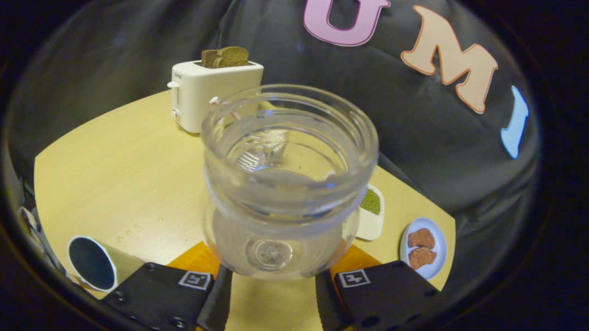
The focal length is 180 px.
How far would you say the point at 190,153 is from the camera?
323 mm

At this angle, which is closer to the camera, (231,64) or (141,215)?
(141,215)

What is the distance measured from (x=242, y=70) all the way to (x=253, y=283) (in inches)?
17.64

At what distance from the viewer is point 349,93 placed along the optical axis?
546 millimetres

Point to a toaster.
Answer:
(211, 94)

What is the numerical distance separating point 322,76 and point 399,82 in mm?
270

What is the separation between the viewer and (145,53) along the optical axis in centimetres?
39.0

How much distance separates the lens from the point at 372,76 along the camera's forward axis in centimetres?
47.1

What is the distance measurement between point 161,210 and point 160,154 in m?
0.147

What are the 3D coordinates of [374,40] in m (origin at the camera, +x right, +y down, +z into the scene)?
(0.265, -0.438, 0.390)

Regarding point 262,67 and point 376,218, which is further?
point 262,67

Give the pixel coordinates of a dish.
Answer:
(372, 214)

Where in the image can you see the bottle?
[283, 185]

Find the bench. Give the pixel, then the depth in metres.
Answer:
(140,174), 0.249 metres

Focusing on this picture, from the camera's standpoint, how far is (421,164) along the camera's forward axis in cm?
52.2

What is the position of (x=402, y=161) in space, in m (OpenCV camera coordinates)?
(0.382, -0.013, 0.560)

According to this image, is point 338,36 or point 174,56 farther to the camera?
point 174,56

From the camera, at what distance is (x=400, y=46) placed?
360mm

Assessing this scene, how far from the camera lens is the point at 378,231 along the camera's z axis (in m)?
0.293

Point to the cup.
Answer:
[92, 264]

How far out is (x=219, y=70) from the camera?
11.45 inches

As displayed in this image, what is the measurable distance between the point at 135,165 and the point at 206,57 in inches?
12.49
